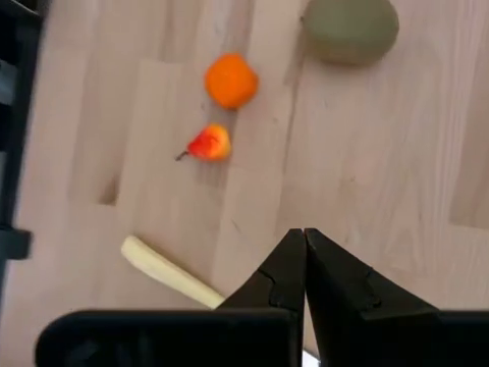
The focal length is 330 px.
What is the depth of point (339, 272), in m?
0.072
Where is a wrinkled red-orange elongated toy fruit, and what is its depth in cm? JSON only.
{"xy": [210, 147], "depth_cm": 25.5}
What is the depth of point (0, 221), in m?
0.292
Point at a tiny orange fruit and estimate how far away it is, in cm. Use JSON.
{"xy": [230, 77], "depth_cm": 25.0}
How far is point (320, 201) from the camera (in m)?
0.273
